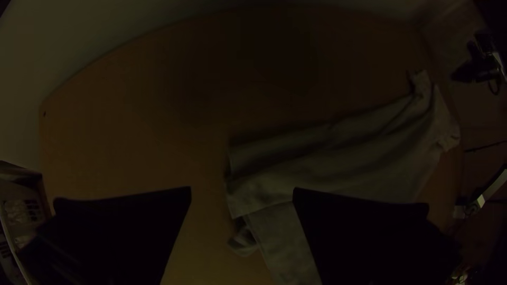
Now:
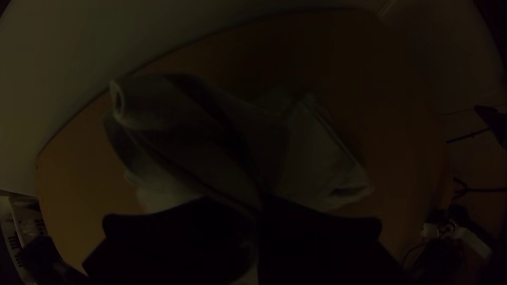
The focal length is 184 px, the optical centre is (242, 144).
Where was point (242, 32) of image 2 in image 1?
[366, 16]
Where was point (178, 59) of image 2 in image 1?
[328, 13]
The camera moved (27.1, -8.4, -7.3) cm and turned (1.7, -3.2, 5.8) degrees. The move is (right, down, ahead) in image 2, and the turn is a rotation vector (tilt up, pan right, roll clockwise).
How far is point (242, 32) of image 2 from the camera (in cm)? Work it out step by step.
Same point in image 1: (366, 16)
Lens distortion: too large to triangulate
Estimated depth ≈ 33.2 cm
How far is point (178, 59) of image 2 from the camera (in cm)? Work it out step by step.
Same point in image 1: (328, 13)
Lens distortion: too large to triangulate
Estimated depth ≈ 31.3 cm
